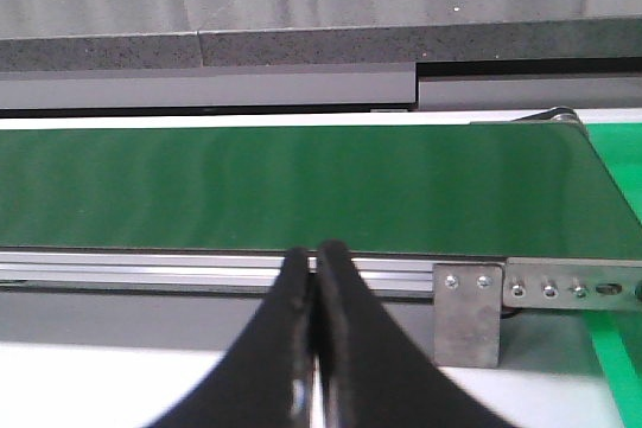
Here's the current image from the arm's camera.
[INFO] gripper opening for the metal bracket @ [468, 315]: 3.2 cm.
[INFO] the metal bracket @ [468, 315] depth value: 28.6 cm.
